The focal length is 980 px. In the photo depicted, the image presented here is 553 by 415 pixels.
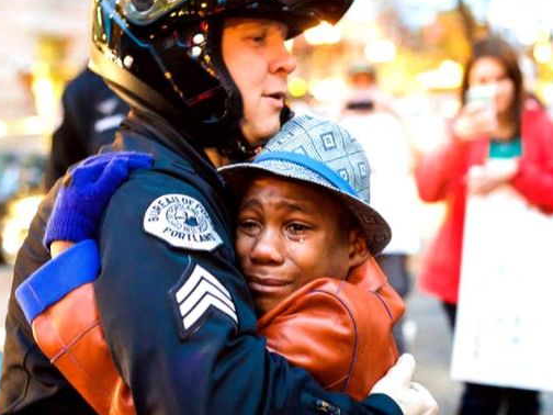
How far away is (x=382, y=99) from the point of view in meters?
7.11

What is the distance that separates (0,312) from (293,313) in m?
9.07

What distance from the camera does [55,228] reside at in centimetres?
177

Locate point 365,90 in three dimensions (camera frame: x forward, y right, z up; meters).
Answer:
(6.80, 0.63, 0.82)

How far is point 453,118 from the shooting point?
4787 millimetres

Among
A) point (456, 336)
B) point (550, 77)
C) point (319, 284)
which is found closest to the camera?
point (319, 284)

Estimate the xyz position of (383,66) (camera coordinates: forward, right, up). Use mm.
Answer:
(53816, 5928, 7817)

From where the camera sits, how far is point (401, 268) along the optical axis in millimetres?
5824

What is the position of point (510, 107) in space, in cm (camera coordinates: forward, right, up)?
(468, 113, 49)

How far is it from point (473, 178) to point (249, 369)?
308 centimetres

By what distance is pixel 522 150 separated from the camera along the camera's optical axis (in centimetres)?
460

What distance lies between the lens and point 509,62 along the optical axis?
469cm

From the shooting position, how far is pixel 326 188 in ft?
6.38

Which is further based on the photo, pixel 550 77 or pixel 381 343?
pixel 550 77

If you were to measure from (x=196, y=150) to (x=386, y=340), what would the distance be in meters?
0.55

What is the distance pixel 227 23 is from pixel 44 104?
1717 centimetres

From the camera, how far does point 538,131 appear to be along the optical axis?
469 cm

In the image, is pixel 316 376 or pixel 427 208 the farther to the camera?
pixel 427 208

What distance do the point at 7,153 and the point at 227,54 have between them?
14171 millimetres

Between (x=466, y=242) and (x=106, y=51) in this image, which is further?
(x=466, y=242)

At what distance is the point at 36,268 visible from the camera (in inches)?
74.2

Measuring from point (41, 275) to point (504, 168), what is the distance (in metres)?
3.14

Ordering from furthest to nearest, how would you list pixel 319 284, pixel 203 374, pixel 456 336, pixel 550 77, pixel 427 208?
pixel 550 77 > pixel 427 208 > pixel 456 336 > pixel 319 284 > pixel 203 374
